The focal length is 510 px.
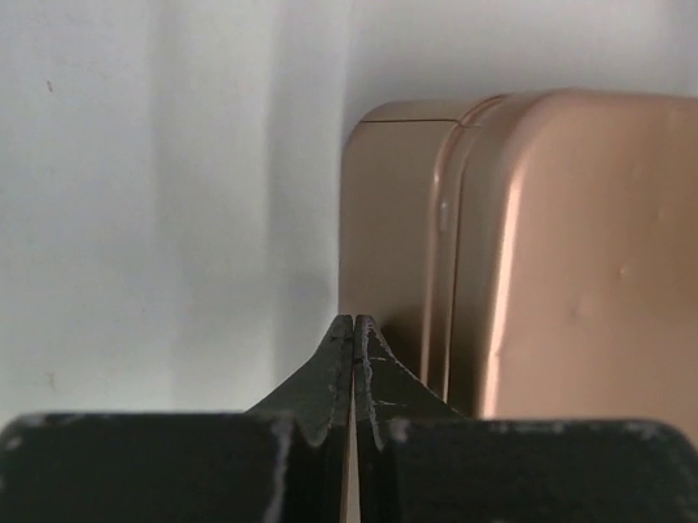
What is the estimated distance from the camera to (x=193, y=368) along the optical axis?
162 mm

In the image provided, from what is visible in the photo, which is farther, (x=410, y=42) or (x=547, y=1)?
(x=547, y=1)

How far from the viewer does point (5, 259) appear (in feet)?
0.438

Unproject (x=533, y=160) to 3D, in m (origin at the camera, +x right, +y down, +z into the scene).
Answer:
(0.043, -0.024, 0.118)

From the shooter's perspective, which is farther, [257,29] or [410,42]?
[410,42]

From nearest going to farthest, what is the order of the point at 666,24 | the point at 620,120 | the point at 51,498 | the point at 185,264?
the point at 51,498 → the point at 620,120 → the point at 185,264 → the point at 666,24

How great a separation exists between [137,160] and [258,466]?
0.421ft

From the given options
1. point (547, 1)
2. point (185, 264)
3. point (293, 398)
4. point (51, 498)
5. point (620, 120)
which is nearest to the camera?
point (51, 498)

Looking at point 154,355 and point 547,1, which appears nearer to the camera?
point 154,355

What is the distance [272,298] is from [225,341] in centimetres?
2.0

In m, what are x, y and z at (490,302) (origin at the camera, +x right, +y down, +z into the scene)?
(0.034, 0.010, 0.122)

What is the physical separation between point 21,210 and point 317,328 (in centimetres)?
9.5

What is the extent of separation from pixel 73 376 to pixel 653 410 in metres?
0.183

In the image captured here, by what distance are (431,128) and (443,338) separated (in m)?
0.056

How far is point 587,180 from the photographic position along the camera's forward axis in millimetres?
129

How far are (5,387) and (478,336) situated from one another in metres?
0.128

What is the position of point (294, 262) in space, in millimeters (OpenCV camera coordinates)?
(-18, 0, 170)

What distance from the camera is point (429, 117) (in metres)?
0.138

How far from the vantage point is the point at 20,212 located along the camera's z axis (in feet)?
0.434

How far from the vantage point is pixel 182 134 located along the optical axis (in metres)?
0.146

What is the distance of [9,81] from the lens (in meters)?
0.126

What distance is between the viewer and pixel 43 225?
135 mm

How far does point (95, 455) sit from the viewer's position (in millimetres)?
33
